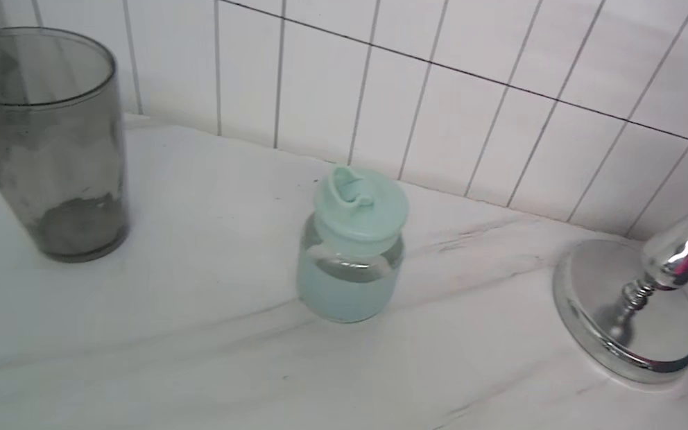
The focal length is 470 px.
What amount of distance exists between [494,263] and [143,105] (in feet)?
1.279

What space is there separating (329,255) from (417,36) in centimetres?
21.4

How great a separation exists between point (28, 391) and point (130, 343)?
2.11 inches

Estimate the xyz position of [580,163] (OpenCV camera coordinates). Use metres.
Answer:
(0.260, -0.053, 0.469)

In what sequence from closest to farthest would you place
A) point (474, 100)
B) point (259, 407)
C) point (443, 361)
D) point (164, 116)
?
1. point (259, 407)
2. point (443, 361)
3. point (474, 100)
4. point (164, 116)

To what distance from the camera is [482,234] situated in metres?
0.461

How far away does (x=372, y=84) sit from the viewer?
46.4 cm

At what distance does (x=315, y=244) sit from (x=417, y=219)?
0.494 feet

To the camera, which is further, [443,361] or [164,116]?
[164,116]

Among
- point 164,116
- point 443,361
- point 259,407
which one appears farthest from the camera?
point 164,116

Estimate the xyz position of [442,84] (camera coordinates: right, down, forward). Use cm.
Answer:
(10.0, -12.1, 44.9)

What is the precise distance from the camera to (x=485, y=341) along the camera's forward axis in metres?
0.380

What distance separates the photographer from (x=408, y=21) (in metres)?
0.416

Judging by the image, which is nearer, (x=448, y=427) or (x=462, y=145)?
(x=448, y=427)

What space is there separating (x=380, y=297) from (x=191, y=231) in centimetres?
16.6

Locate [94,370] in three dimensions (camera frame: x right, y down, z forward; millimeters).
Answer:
(-150, 90, 333)

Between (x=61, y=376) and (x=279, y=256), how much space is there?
0.512ft

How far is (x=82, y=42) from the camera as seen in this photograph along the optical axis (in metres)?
0.348

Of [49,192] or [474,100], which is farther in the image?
[474,100]

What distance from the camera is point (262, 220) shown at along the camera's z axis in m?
0.438

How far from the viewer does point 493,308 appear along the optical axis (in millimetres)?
403

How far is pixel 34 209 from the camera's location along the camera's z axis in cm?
36.0

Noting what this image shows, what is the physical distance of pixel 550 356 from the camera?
1.245 ft
